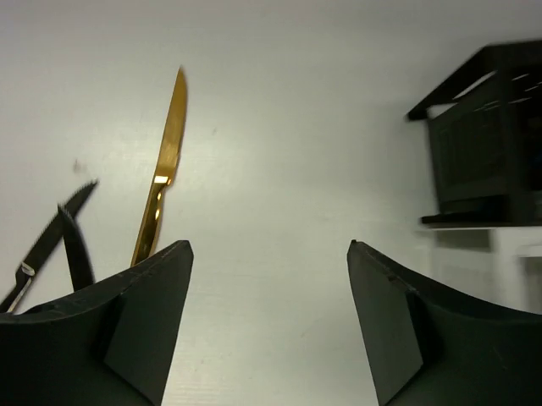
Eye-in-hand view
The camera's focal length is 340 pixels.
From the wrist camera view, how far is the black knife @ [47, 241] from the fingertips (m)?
0.275
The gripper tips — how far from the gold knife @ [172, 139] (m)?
0.218
